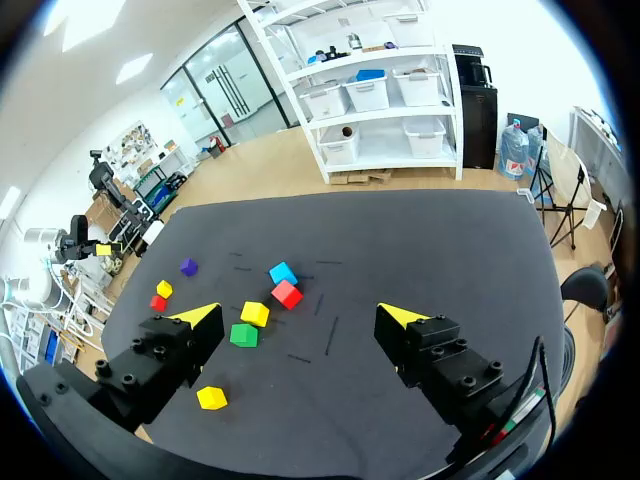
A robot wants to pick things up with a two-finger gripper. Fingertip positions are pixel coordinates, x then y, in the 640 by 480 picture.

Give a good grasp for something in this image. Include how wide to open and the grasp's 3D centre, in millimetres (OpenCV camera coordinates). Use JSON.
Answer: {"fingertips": [[231, 344], [267, 339]], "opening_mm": 71, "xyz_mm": [-90, 168, 287]}

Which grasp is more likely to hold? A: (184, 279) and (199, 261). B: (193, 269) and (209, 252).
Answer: A

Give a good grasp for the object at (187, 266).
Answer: [[185, 279], [198, 260]]

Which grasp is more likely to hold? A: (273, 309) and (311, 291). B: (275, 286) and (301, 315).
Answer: A

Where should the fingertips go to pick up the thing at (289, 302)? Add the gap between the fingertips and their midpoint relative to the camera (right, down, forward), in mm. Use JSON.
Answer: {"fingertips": [[278, 309], [301, 285]], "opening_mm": 52, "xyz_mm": [-26, 100, 318]}

